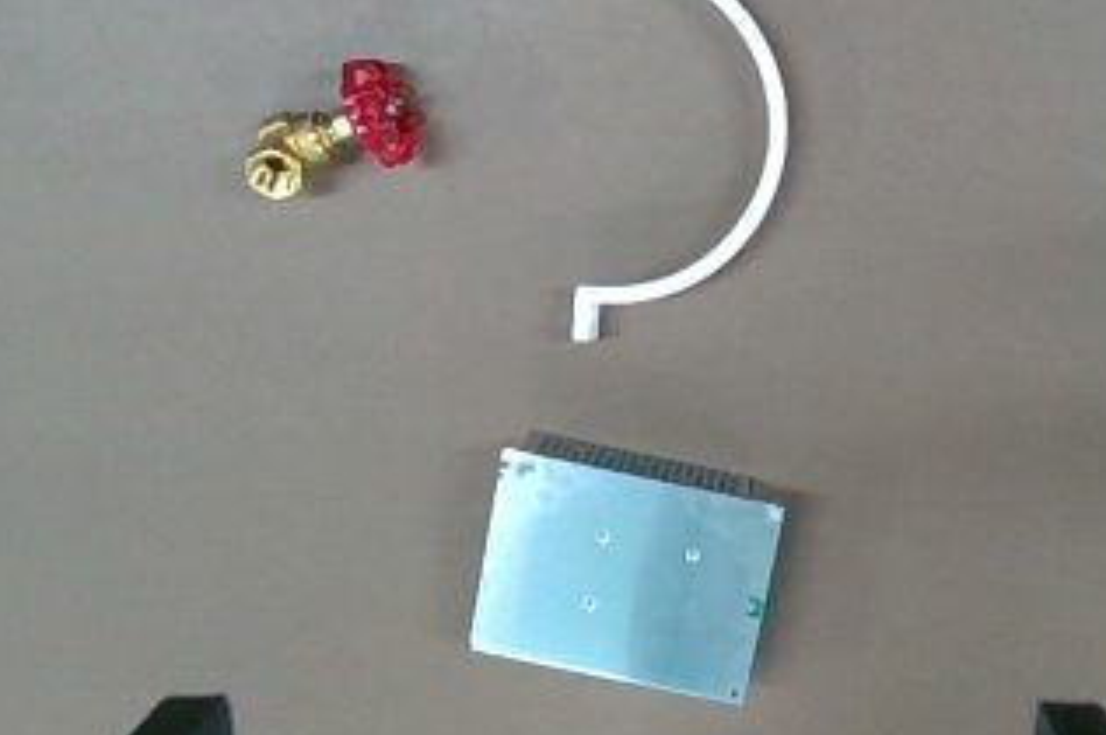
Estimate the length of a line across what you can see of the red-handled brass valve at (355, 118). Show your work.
Real size ≈ 7.3 cm
Opposite edges: (256, 147), (414, 101)
Size in pixels = √((414 - 256)² + (147 - 101)²) = 165 px
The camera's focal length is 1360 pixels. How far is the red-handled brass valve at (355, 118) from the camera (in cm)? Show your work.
Depth = focal length × real size / size in pixels = 1360 × 7.3 / 165 = 60.2 cm
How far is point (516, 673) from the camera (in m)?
0.67
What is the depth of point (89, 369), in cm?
65.5
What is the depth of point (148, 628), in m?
0.67
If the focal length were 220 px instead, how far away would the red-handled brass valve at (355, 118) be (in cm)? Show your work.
Depth = focal length × real size / size in pixels = 220 × 7.3 / 165 = 9.7 cm
